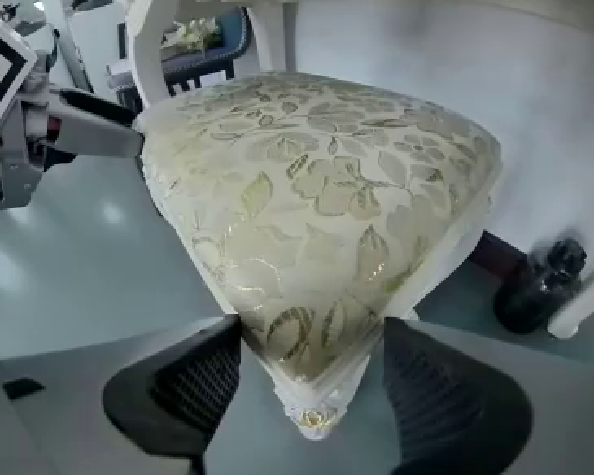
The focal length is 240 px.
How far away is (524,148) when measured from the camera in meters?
0.318

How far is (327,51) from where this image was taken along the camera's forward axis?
1.706 feet

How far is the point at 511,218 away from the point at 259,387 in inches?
24.67

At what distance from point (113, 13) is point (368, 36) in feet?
4.795

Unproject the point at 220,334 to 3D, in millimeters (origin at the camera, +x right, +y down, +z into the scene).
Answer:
(-27, 35, 84)

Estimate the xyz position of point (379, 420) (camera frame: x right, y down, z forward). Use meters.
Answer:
(0.143, 0.336, 0.387)

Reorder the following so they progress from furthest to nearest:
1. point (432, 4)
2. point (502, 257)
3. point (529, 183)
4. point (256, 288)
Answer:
1. point (502, 257)
2. point (529, 183)
3. point (432, 4)
4. point (256, 288)

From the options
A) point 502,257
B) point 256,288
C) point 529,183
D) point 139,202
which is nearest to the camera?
point 256,288

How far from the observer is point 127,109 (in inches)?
9.60

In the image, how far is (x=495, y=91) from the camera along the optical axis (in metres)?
0.302

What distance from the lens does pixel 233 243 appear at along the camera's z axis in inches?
4.18

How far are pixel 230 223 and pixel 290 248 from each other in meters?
0.030

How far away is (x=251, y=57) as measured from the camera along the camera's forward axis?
61.9 cm

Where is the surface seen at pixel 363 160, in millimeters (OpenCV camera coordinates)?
(33, -38, 113)

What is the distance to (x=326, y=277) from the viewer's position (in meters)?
0.098

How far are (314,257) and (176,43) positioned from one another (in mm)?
932

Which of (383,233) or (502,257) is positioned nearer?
(383,233)

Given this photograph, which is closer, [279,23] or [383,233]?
[383,233]

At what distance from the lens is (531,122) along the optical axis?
0.930 feet

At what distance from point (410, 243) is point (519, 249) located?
1.843 ft

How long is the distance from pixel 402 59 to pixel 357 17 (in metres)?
0.152

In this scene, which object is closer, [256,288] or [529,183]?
[256,288]

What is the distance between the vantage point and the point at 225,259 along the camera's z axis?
0.345 feet
